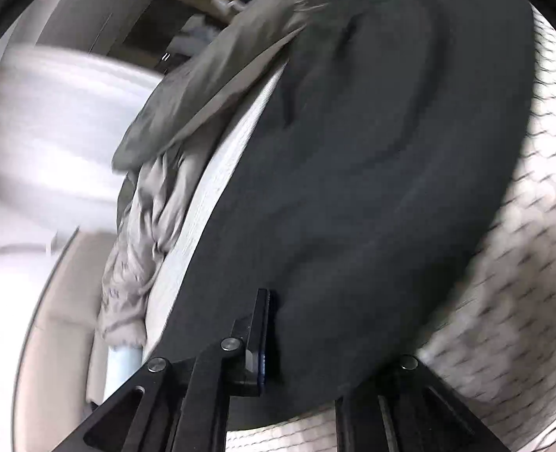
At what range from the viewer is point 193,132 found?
700 millimetres

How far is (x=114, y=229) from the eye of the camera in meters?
1.849

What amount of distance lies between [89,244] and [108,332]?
44.28 inches

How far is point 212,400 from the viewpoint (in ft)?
0.168

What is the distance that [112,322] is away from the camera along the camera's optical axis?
33.25 inches

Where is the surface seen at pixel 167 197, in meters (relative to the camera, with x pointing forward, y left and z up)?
(0.780, 0.390, 0.102)

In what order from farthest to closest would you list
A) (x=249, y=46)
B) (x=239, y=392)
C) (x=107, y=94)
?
(x=107, y=94), (x=249, y=46), (x=239, y=392)

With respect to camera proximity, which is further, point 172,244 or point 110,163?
point 110,163

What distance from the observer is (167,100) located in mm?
590

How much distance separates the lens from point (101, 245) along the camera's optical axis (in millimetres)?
1615

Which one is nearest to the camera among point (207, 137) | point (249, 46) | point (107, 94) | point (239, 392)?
point (239, 392)

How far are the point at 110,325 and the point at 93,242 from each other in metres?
1.141

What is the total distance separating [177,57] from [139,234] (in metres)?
3.650

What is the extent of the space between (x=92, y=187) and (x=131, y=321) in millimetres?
1436

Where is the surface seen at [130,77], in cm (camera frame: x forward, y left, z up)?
(131.1, 113.3, 116.1)

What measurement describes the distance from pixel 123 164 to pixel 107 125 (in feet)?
3.255

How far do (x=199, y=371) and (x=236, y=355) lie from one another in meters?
0.016

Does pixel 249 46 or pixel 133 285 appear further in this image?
pixel 133 285

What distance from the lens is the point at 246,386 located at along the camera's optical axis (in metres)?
0.065

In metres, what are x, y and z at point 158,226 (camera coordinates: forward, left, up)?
(0.801, 0.441, 0.001)

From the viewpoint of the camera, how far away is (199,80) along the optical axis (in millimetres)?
499

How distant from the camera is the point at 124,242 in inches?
39.30

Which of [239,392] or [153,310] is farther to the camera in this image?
[153,310]
